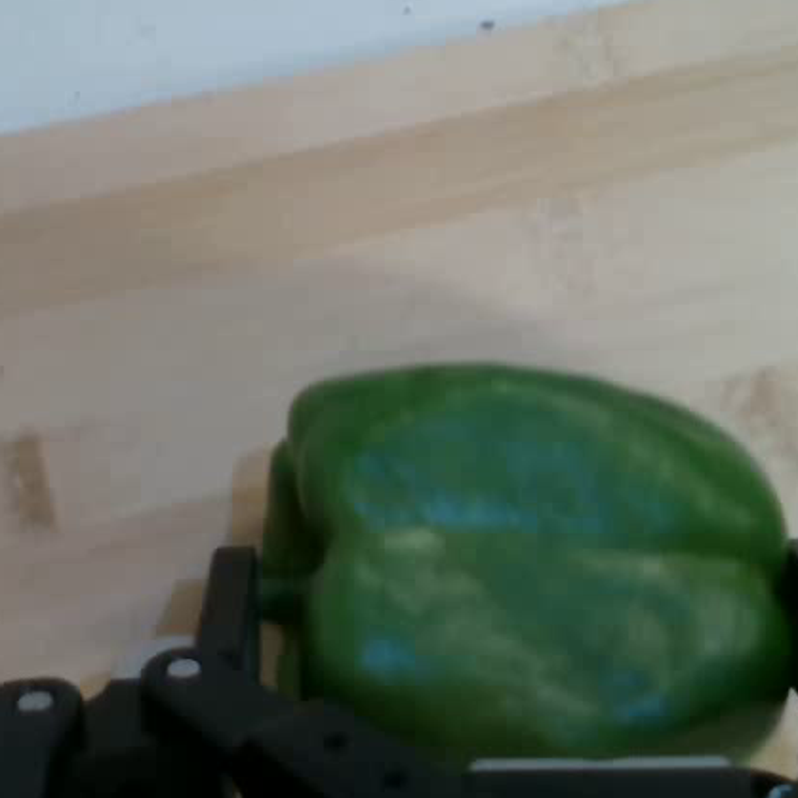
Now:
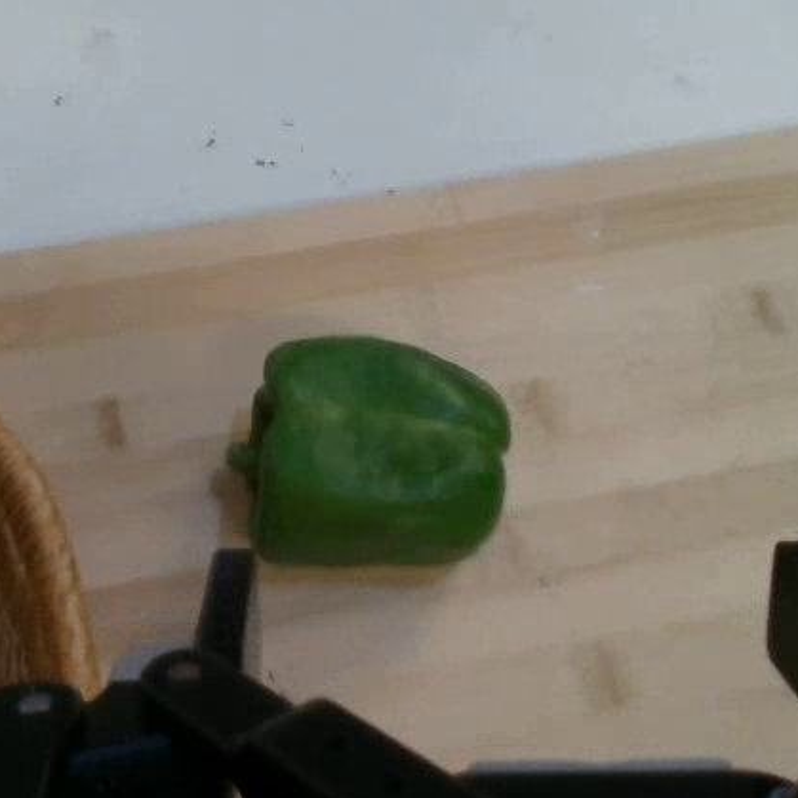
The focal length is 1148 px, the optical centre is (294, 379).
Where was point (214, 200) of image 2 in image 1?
[192, 52]
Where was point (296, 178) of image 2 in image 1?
[327, 6]
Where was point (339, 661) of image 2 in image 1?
out of view
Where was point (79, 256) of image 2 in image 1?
out of view
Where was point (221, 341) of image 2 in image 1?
[213, 319]
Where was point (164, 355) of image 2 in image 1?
[115, 348]
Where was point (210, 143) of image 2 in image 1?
out of view
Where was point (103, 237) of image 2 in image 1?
[9, 125]
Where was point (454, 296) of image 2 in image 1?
[613, 217]
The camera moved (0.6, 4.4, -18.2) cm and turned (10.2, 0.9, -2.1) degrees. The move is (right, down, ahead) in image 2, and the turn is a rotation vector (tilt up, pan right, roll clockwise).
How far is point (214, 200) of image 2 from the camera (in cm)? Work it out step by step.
Match in image 1: (192, 52)
Lens distortion: small
Without the rotation = (192, 52) rotated by (-10.2, -0.9, 2.1) degrees = (186, 260)
Disparity in y = 260 - 200 = 60 px
Pixels from centre = 260 - 379 = -119 px
Depth = (focal length × move down - pixels from centre × move ahead) / disparity = (1148 × 4.4 - (-119) × (-18.2)) / 60 = (5051.2 - 2165.8) / 60 = 2885.4 / 60 = 48.1 cm
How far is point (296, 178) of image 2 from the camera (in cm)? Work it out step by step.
Match in image 1: (327, 6)
Lens distortion: small
Without the rotation = (327, 6) rotated by (-10.2, -0.9, 2.1) degrees = (317, 223)
Disparity in y = 223 - 178 = 45 px
Pixels from centre = 223 - 379 = -156 px
Depth = (focal length × move down - pixels from centre × move ahead) / disparity = (1148 × 4.4 - (-156) × (-18.2)) / 45 = (5051.2 - 2839.2) / 45 = 2212 / 45 = 49.2 cm
